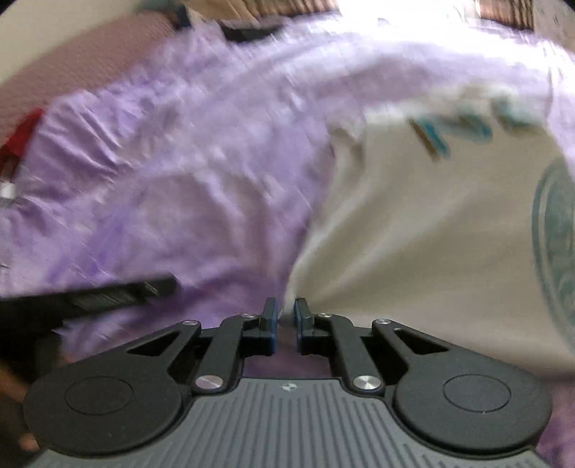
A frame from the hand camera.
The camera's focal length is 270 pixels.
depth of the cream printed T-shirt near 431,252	19.3 cm
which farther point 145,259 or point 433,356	Point 145,259
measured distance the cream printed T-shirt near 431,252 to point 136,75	101.0 cm
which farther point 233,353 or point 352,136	Point 352,136
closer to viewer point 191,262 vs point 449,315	Point 449,315
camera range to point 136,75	68.2 cm
